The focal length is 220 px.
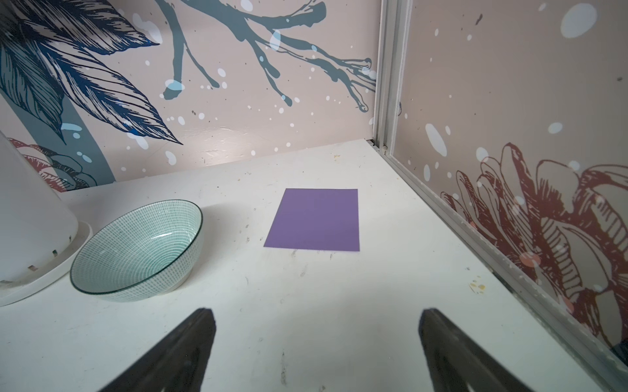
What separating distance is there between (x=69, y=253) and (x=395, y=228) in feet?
1.331

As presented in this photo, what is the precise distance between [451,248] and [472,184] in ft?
0.409

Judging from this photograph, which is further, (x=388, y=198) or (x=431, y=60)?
(x=431, y=60)

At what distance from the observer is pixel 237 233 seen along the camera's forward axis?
29.7 centimetres

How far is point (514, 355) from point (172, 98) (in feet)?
1.868

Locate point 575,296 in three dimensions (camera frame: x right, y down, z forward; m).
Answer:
(0.272, 0.101, 0.230)

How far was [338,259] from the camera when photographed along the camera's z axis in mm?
256

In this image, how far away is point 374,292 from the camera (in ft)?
0.727

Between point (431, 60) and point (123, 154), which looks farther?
point (123, 154)

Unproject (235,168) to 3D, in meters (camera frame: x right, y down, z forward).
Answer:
(-0.158, -0.047, 0.439)

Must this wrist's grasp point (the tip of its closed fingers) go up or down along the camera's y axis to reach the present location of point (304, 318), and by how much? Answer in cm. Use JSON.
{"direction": "down", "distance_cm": 5.9}

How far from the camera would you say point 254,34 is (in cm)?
40.1

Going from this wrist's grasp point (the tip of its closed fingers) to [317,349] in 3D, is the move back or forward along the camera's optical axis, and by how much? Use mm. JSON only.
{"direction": "forward", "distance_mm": 92}

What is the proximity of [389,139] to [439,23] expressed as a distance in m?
0.221

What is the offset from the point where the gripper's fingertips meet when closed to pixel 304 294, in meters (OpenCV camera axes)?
(-0.012, 0.045, 0.130)

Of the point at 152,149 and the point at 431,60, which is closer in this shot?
the point at 431,60

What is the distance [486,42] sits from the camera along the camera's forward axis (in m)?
0.266

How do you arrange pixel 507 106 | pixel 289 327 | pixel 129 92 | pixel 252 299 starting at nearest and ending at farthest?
pixel 289 327
pixel 252 299
pixel 507 106
pixel 129 92

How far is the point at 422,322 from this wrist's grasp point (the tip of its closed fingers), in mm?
46

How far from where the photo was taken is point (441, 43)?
33.0cm

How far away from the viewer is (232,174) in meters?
0.419

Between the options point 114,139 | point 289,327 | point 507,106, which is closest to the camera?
point 289,327

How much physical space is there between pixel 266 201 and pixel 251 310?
0.537ft

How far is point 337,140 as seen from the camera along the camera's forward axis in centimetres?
53.4

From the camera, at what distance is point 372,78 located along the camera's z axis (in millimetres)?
490

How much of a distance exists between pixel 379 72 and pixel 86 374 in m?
0.571

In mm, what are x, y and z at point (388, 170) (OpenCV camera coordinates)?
(131, -40, 393)
